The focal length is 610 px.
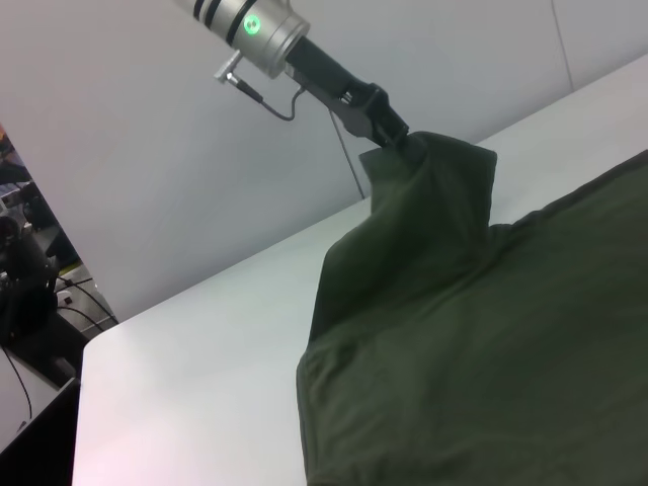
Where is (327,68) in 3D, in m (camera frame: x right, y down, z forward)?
(-0.002, -0.165, 0.575)

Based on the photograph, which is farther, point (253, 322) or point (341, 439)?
point (253, 322)

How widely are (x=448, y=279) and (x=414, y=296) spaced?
0.114ft

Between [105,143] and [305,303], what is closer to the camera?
[305,303]

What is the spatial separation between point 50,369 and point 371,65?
1.402 meters

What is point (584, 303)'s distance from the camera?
46.6 cm

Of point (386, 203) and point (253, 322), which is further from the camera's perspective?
point (253, 322)

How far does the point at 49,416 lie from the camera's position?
682mm

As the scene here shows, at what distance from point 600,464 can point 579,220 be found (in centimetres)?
30.6

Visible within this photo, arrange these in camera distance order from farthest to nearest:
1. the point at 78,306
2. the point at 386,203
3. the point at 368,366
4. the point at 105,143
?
the point at 78,306
the point at 105,143
the point at 386,203
the point at 368,366

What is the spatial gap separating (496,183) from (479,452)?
1.483ft

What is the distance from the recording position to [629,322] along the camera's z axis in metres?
0.428

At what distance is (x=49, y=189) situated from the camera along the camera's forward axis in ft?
2.658

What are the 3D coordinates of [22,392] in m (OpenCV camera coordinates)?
(-0.835, 0.402, 1.686)

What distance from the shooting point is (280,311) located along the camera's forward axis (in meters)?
0.674

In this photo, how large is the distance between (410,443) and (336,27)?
620 mm

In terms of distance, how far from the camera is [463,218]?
59.5 centimetres

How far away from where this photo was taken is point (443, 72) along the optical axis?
3.011ft

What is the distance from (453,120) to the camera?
0.947 metres

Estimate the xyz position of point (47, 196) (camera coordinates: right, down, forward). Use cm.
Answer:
(-37.1, -6.3, 81.3)

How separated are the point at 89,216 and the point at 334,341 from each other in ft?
1.481

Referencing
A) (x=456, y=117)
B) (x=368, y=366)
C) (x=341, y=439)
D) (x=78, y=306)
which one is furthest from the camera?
(x=78, y=306)

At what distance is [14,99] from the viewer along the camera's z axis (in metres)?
0.757
